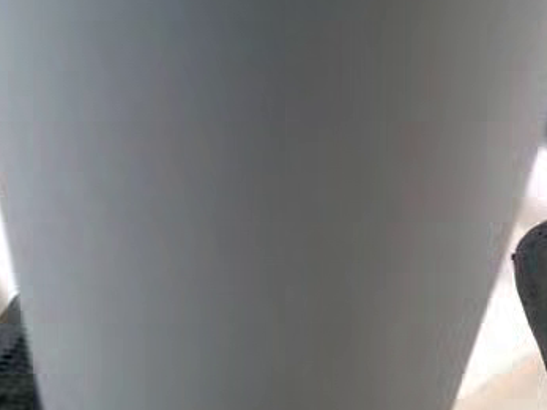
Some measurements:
How far away from the viewer does the spot at (342, 55) sit? Round it.
4 centimetres

Which of the spot at (524, 267) and the spot at (293, 226) is the camera farther from?
1. the spot at (524, 267) 2. the spot at (293, 226)
1

Estimate the camera's range to the spot at (535, 254).
1. 18 centimetres 2. 9 centimetres
2

Compute the depth of the spot at (451, 79) in camera coordinates.
1. 4 centimetres 2. 1 centimetre 3. 2 centimetres
1

What's the camera depth reading for the spot at (418, 82)?
1. 10 centimetres 2. 4 centimetres 3. 7 centimetres 4. 16 centimetres
2

How far does the camera sit from the spot at (431, 130)? Round it.
4 centimetres

